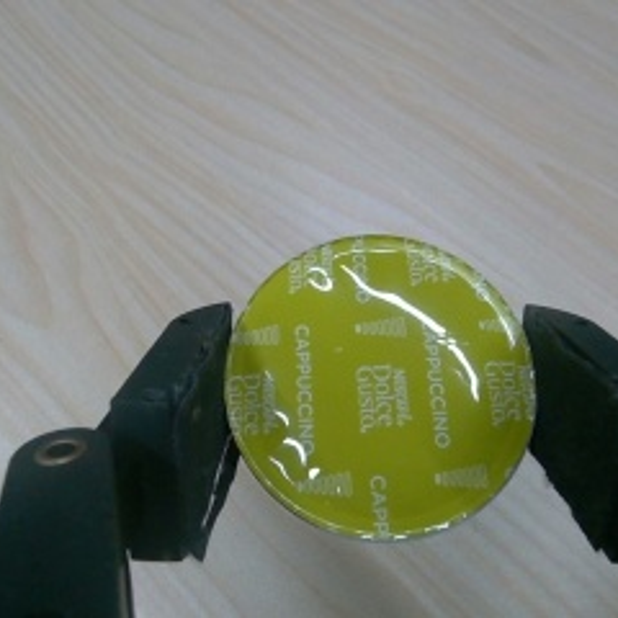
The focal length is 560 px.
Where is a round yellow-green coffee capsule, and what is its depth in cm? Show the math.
Location: (379, 374)
Endpoints: (227, 388), (531, 388)
Size in the image = 531 - 227 = 304 px
True size ≈ 4.3 cm
Distance = focal length · true size / size in the image = 560 · 4.3 / 304 = 7.9 cm
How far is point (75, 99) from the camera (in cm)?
26.3
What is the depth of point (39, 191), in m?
0.238
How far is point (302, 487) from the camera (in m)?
0.075
